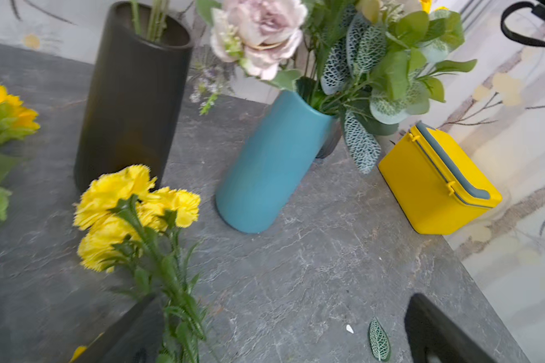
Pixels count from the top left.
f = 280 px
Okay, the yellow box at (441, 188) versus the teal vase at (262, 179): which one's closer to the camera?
teal vase
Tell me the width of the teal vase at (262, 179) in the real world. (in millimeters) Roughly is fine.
82
